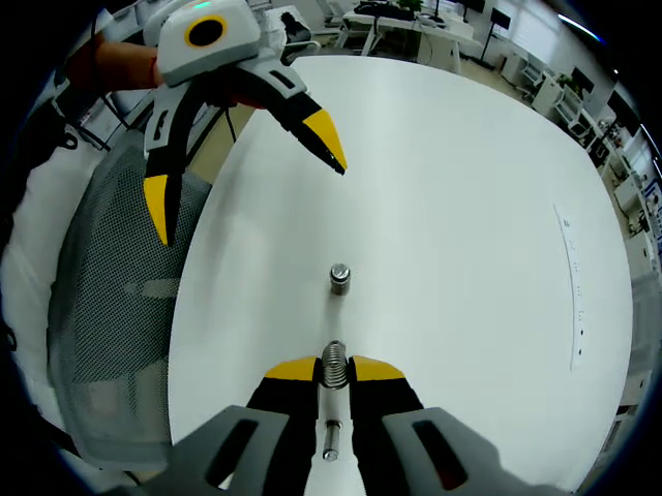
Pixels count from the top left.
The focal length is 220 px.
Q: The surface at [187, 323] — depth? Reply in plain English.
A: The distance from the camera to the surface at [187, 323] is 20.0 centimetres.
Q: Say the depth of the surface at [221, 233]. Reply in plain English.
A: From where the picture was taken, the surface at [221, 233] is about 23.7 centimetres away.
Q: Tell me how far into the scene the surface at [386, 244] sits, measured from the camera. Reply in plain English.
A: The surface at [386, 244] has a depth from the camera of 22.4 centimetres.
Q: whats closer to the camera the surface at [373, 277] or the surface at [218, 207]
Reply in plain English.
A: In the comparison between the surface at [373, 277] and the surface at [218, 207], the closer to the camera is the surface at [373, 277].
Q: Measure the surface at [386, 244] to the surface at [373, 277], straight line. Reply in plain English.
A: Measured point to point, the surface at [386, 244] and the surface at [373, 277] are 3.8 centimetres apart.
Q: Distance of the surface at [494, 226] from camera < 9.3 centimetres? Yes or no?
A: No.
Q: Can you tell how far the surface at [208, 346] is from the camera? Reply in plain English.
A: In camera coordinates, the surface at [208, 346] has a depth of 19.2 centimetres.
